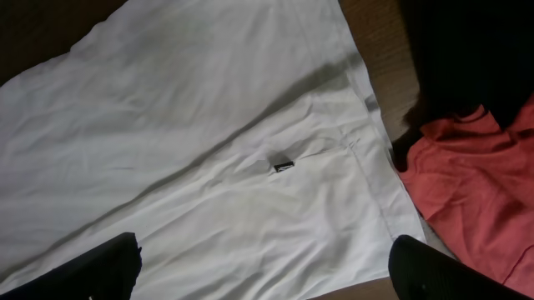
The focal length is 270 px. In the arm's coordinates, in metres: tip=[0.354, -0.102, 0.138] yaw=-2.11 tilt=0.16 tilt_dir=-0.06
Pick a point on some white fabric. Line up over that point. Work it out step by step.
White fabric: at (148, 132)
Going straight down, the gripper lands at: (278, 142)
Offset right in the picture ≈ -0.116 m
Offset up in the picture ≈ 0.006 m
Picture right, in the arm's axes = (cos(yaw), sin(yaw)) = (cos(-2.11), sin(-2.11)) = (-0.513, -0.858)
Picture up, in the arm's axes = (-sin(yaw), cos(yaw)) = (0.858, -0.513)
Move = offset right · picture right + offset up · picture up = -0.116 · (-0.513, -0.858) + 0.006 · (0.858, -0.513) = (0.065, 0.096) m
Goal = tip + move = (0.354, -0.102) + (0.065, 0.096) = (0.419, -0.006) m
Length of the move = √(0.065² + 0.096²) = 0.116 m
Lined up already (within 0.02 m)? 0.116 ≥ 0.02, so no
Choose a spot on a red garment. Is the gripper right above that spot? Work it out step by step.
Red garment: at (468, 177)
Going straight down, the gripper lands at: (278, 142)
Offset right in the picture ≈ 0.153 m
Offset up in the picture ≈ -0.020 m
Picture right, in the arm's axes = (cos(yaw), sin(yaw)) = (cos(-2.11), sin(-2.11)) = (-0.513, -0.858)
Picture up, in the arm's axes = (-sin(yaw), cos(yaw)) = (0.858, -0.513)
Move = offset right · picture right + offset up · picture up = 0.153 · (-0.513, -0.858) + (-0.020) · (0.858, -0.513) = (-0.096, -0.121) m
Goal = tip + move = (0.354, -0.102) + (-0.096, -0.121) = (0.258, -0.223) m
Length of the move = √((-0.096)² + (-0.121)²) = 0.154 m
Lined up (within 0.02 m)? 0.154 ≥ 0.02, so no
